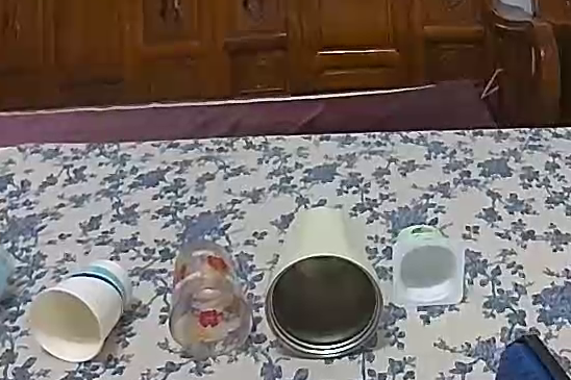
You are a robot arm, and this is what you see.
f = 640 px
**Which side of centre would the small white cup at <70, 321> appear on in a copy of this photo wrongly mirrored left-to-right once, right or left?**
right

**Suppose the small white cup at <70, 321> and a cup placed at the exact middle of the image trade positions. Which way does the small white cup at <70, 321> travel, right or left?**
right

